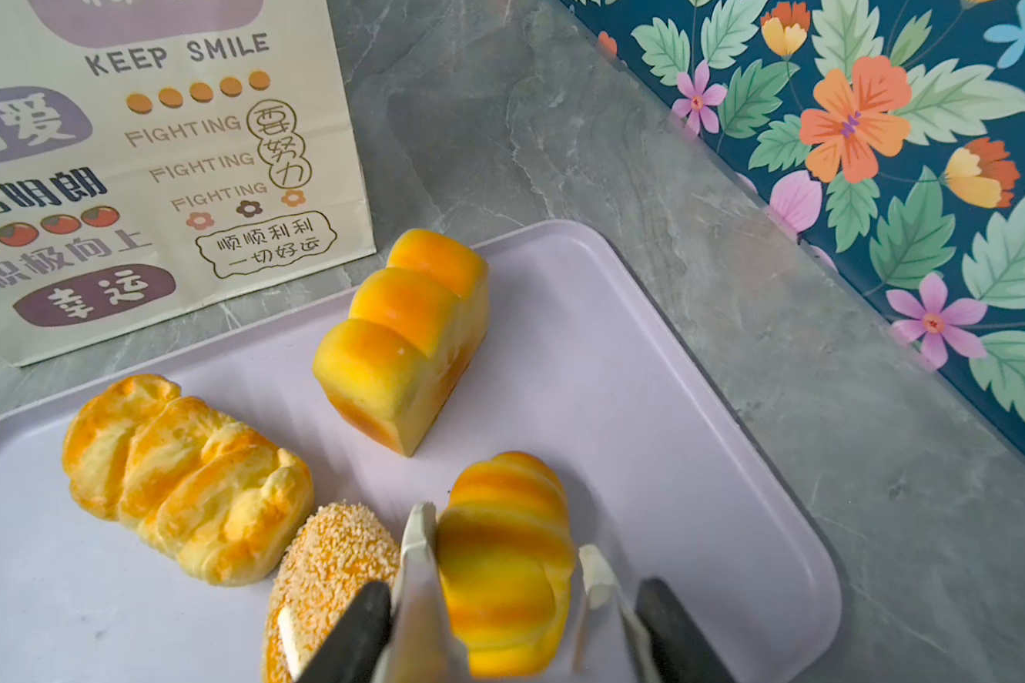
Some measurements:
What is the true 3D distance from the lilac tray at (87, 666) to the ridged golden shell-like bun at (175, 470) in m?
Roughly 0.086m
How far from the camera would you say the ridged golden shell-like bun at (175, 470) is in m?
Roughly 0.228m
How much length does the ridged golden shell-like bun at (175, 470) have in m?
Roughly 0.111m
